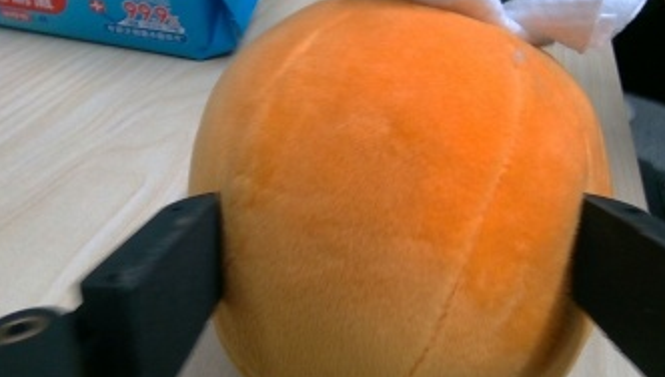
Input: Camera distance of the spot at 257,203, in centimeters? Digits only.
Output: 8.2
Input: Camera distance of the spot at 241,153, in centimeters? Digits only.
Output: 8.5
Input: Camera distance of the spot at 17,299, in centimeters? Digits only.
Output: 14.5
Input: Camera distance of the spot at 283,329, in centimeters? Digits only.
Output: 8.0
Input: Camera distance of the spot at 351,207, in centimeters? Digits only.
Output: 7.6
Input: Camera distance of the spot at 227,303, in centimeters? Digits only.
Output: 8.9
